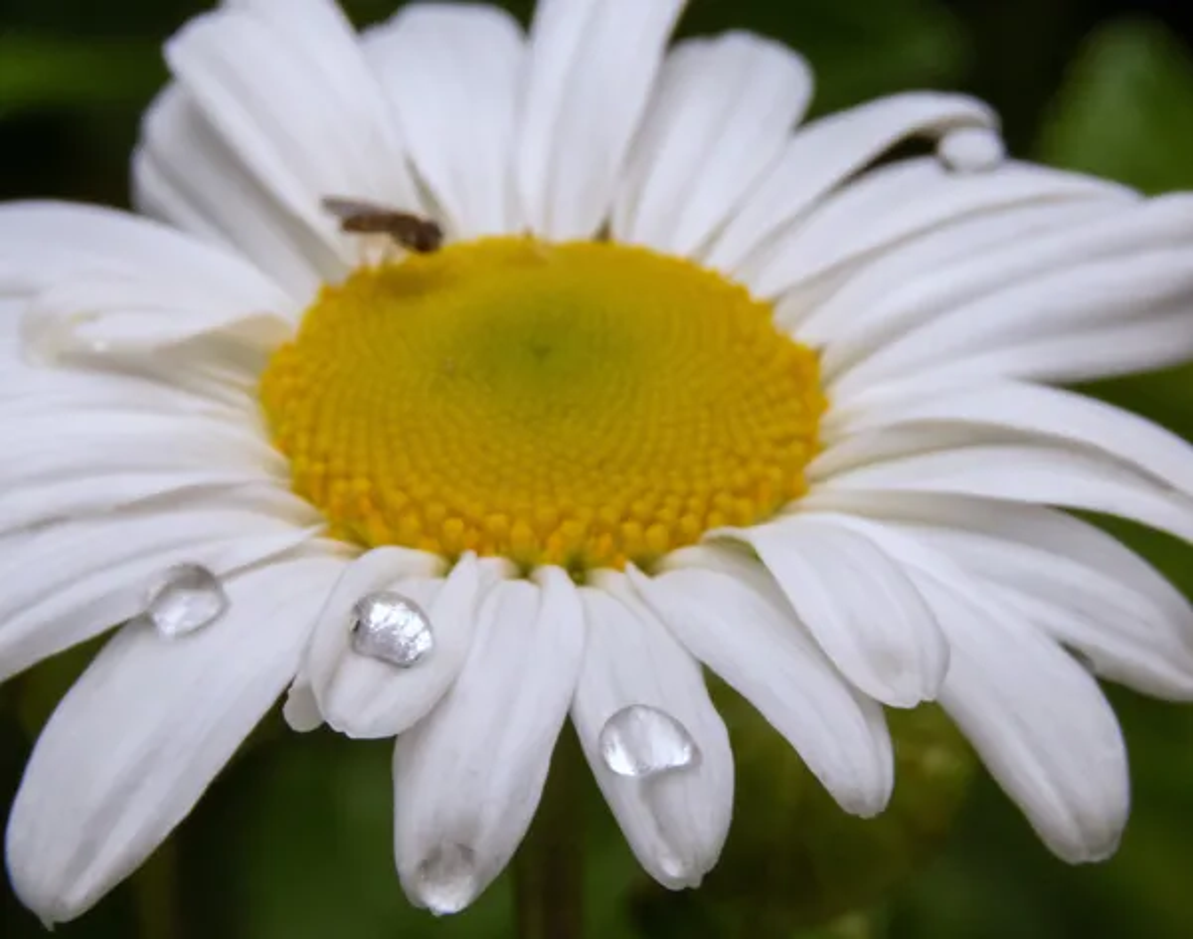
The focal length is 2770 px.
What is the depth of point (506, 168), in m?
0.13
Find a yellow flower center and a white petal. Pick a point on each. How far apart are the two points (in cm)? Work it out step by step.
Yellow flower center: pixel (543, 404), depth: about 11.3 cm
White petal: pixel (901, 213), depth: about 11.9 cm
Gap in the image plane: about 1.7 cm
Depth gap = 11.9 - 11.3 = 0.6 cm
Total distance = sqrt(gap in the image plane^2 + depth gap^2) = sqrt(1.7^2 + 0.6^2) = 1.8 cm
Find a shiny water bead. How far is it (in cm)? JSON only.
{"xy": [645, 743], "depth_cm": 9.5}
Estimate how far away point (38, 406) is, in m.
0.11
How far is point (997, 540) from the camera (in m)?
0.10
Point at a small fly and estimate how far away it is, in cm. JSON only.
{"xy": [386, 223], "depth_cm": 11.9}
